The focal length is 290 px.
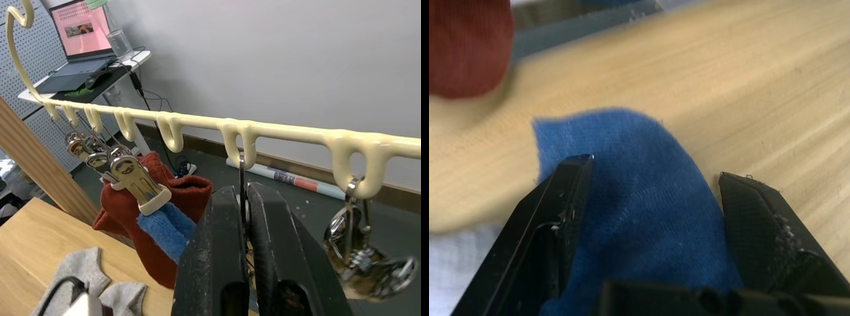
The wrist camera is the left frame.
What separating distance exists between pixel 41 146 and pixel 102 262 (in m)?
0.22

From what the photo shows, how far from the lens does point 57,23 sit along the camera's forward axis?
1.45 meters

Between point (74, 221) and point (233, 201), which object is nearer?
point (233, 201)

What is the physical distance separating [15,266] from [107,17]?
115.7 cm

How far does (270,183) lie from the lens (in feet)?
4.68

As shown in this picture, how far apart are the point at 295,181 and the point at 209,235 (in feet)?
4.38

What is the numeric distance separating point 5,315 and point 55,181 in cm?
20.6

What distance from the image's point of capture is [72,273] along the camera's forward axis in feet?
1.38

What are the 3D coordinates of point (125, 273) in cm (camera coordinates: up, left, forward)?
(-16.3, 12.0, 40.1)

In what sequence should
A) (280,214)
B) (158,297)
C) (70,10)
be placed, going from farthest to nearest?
(70,10) → (158,297) → (280,214)

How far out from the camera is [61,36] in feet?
4.85

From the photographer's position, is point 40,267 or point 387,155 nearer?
point 387,155

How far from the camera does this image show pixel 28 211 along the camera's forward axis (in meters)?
0.59

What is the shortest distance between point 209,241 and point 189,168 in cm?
151.1

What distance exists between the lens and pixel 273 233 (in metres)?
0.07

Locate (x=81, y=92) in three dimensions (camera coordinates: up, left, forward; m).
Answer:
(0.254, 0.504, 1.121)

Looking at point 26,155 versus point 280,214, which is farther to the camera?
point 26,155

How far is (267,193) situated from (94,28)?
151.3 centimetres

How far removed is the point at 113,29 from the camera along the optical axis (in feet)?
4.34

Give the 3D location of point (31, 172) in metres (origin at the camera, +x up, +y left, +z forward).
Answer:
(-0.024, 0.288, 0.460)

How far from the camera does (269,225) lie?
0.07 metres

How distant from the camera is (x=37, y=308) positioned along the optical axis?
38.8 centimetres

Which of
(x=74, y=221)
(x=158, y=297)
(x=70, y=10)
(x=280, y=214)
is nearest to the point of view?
(x=280, y=214)
